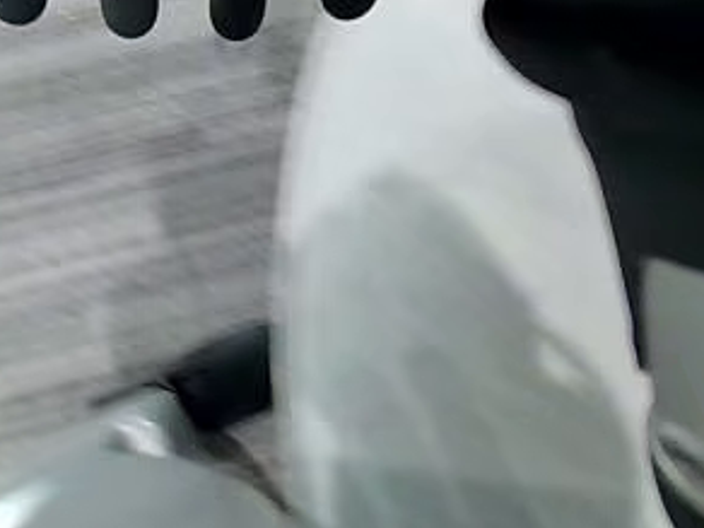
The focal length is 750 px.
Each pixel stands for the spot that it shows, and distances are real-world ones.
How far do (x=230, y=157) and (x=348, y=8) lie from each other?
1.398 feet

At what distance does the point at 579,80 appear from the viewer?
0.072 meters

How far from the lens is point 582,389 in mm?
203

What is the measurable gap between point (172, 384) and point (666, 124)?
0.529 metres

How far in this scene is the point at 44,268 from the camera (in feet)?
1.835

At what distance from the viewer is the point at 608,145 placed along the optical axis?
3.04 inches

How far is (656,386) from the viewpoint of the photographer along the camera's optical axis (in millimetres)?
107

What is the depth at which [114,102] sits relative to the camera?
1.898 ft

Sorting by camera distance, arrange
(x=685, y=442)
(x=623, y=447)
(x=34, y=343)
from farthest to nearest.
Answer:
(x=34, y=343) → (x=623, y=447) → (x=685, y=442)

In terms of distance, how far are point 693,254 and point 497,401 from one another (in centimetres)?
13.4

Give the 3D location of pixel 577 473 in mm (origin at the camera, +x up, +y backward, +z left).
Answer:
(-51, -204, -54)

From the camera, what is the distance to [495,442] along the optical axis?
0.701 feet

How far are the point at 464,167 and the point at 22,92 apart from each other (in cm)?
47.3

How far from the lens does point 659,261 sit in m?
0.088

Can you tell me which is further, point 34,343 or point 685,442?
point 34,343

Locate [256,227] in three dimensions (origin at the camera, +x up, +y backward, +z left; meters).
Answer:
(0.028, -0.582, 0.074)

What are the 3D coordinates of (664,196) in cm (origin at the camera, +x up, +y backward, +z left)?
(0.7, -7.9, -3.0)

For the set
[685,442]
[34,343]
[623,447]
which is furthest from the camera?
[34,343]

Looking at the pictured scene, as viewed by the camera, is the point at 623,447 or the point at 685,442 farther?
the point at 623,447

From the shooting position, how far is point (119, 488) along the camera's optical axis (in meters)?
0.231

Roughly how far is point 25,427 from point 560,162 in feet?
1.562

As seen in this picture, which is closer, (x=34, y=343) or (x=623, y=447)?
(x=623, y=447)

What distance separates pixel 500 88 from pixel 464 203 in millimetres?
34
